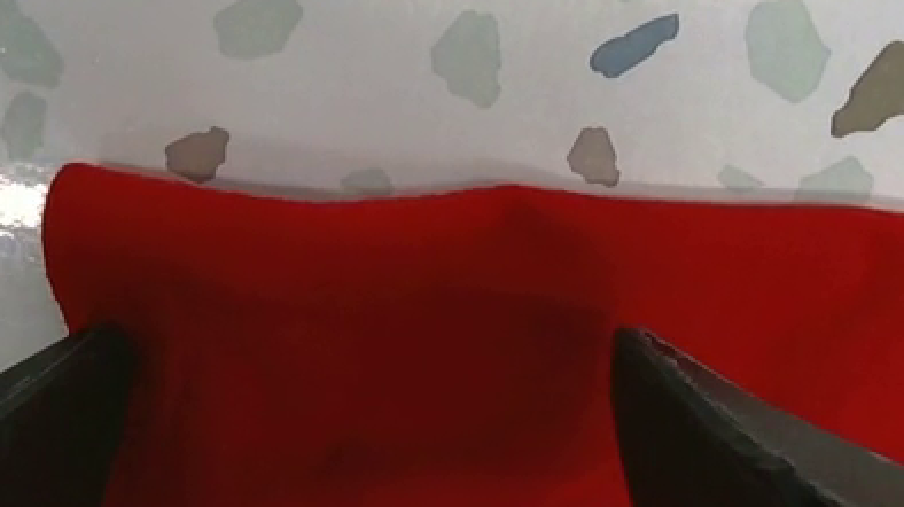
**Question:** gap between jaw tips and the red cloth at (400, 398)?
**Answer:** Approximately 16 millimetres

